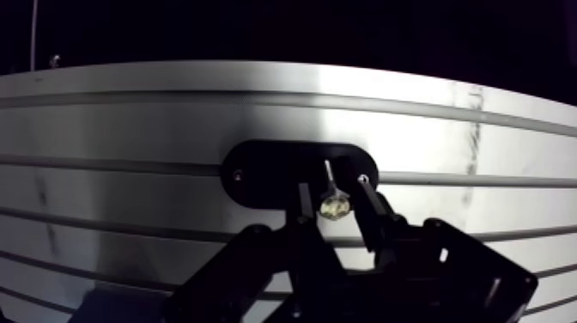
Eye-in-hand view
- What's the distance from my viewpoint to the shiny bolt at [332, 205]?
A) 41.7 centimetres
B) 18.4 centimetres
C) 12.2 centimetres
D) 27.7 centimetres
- B)
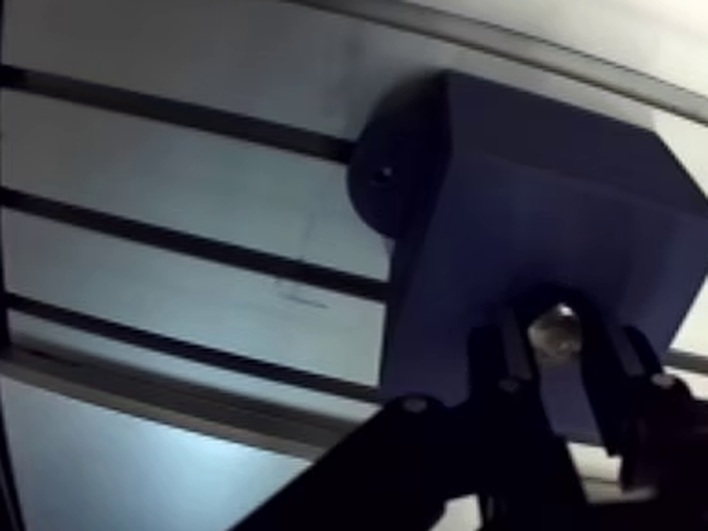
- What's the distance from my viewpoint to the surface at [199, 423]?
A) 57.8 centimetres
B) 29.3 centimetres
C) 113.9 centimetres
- B)
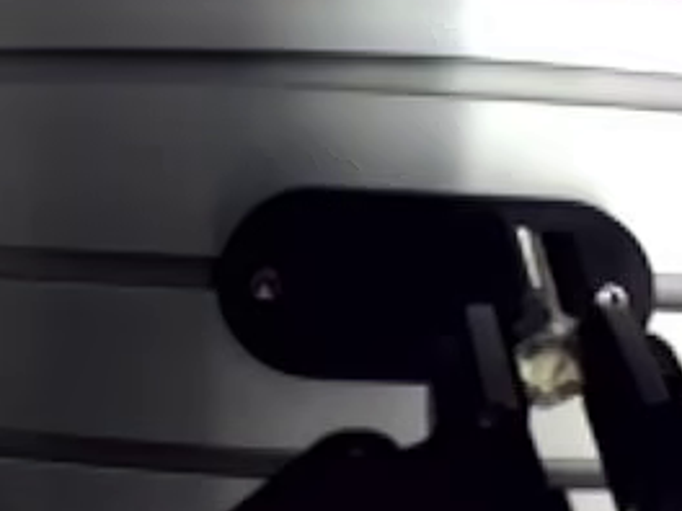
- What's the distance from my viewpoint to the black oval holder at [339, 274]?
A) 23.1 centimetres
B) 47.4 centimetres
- A)
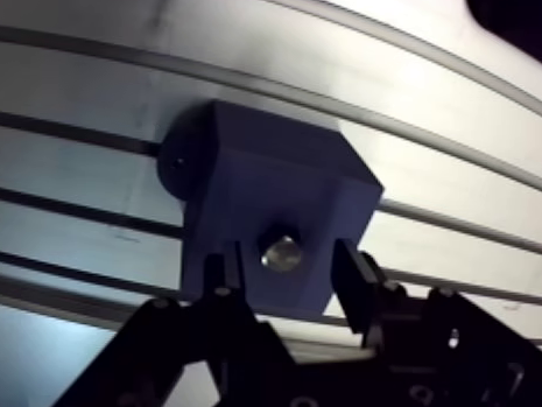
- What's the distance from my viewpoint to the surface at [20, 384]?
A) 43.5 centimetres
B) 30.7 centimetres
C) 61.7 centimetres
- B)
